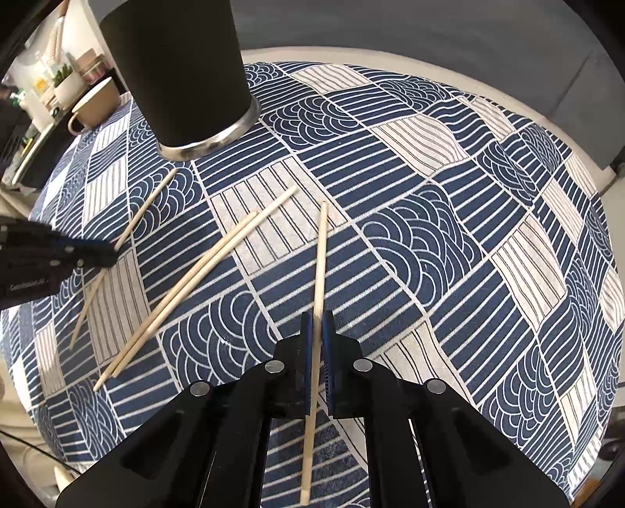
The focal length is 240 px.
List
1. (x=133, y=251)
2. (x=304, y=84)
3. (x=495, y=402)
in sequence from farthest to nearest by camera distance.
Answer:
(x=304, y=84) > (x=133, y=251) > (x=495, y=402)

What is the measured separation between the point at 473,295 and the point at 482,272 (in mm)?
20

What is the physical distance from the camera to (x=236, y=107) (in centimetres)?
17.7

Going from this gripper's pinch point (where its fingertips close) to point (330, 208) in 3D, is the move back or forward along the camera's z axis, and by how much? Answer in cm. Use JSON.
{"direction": "forward", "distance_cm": 2.8}

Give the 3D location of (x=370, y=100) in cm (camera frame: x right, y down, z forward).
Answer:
(6.2, -17.0, 20.9)

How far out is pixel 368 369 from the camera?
0.246 feet

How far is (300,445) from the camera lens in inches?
4.09

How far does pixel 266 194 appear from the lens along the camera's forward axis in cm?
16.5

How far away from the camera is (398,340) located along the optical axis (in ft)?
0.407

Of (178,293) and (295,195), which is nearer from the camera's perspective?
(178,293)

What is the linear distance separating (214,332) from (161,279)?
0.187ft

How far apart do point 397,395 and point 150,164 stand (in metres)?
0.270

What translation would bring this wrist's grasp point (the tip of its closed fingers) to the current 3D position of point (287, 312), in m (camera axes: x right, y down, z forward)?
(-0.015, -0.007, 0.004)

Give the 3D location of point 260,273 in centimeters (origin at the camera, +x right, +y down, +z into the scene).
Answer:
(-3.1, 0.8, 14.3)

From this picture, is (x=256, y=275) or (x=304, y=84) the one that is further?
(x=304, y=84)

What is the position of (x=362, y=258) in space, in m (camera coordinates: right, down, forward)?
(0.031, -0.001, 0.143)

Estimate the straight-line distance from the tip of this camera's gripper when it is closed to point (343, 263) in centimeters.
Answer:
4.1

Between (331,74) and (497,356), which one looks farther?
(331,74)

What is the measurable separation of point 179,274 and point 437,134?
0.251m

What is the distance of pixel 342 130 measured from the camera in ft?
0.620

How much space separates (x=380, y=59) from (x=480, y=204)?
28.4cm

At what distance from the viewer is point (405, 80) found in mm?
234

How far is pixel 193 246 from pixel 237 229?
0.112ft

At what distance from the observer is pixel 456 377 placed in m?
0.112

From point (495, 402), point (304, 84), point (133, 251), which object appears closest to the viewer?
point (495, 402)

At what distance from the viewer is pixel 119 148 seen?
0.214 m

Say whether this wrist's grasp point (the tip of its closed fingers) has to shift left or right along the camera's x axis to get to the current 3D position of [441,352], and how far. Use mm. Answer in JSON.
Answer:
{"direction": "right", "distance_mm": 75}
